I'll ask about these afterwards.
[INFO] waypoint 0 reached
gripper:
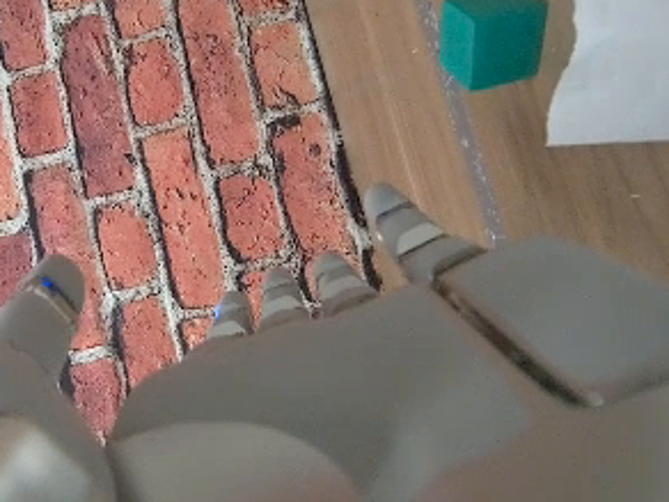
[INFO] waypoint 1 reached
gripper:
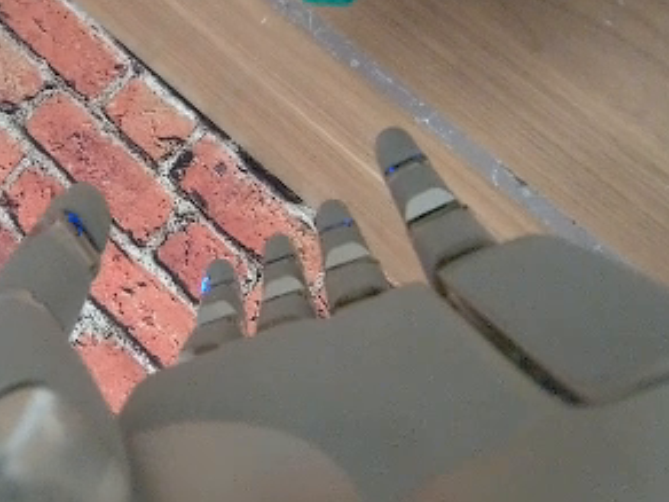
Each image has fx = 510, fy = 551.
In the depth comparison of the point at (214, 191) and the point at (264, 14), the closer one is the point at (264, 14).
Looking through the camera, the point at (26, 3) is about forty-seven centimetres away.
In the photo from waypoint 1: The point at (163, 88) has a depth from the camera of fifty centimetres.
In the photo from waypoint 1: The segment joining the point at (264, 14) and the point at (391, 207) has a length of sixteen centimetres.
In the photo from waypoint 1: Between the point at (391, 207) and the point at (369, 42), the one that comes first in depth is the point at (369, 42).
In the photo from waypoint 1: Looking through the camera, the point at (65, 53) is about forty-eight centimetres away.
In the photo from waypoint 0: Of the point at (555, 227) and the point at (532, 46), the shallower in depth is the point at (532, 46).
